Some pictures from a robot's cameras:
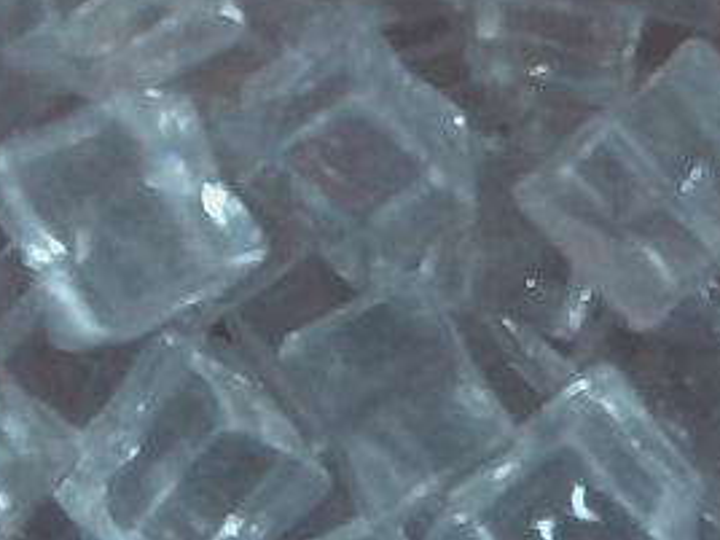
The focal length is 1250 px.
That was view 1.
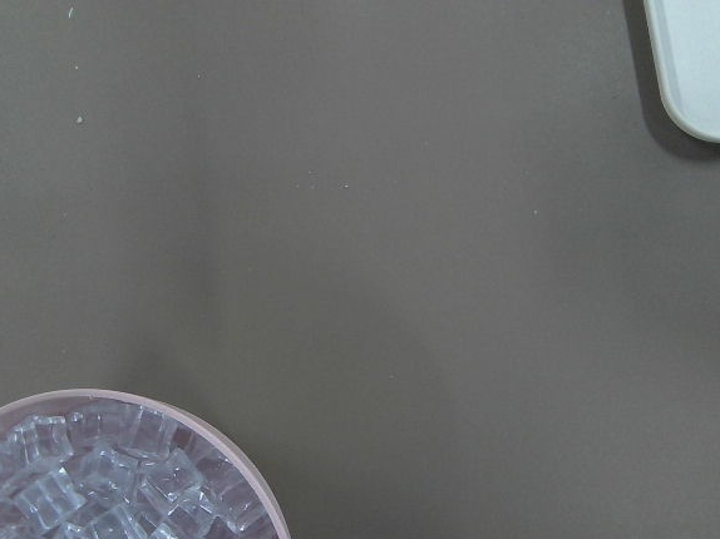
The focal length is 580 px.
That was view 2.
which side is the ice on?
left
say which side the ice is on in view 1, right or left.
left
